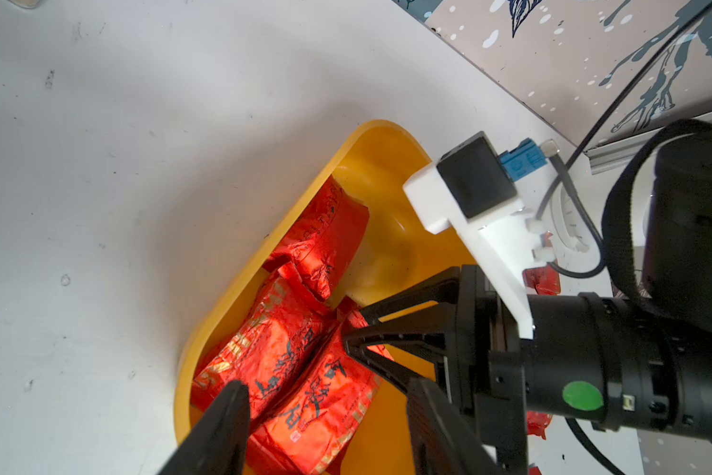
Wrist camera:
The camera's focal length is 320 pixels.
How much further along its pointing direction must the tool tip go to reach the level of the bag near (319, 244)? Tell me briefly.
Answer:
Something like 0.134 m.
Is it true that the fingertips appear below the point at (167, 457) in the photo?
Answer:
No.
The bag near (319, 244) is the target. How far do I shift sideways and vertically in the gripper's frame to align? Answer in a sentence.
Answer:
To center the bag near (319, 244) on the tool axis, the gripper moves 0.009 m to the left and 0.038 m down.
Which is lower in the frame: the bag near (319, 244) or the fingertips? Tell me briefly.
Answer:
The fingertips are lower in the frame.
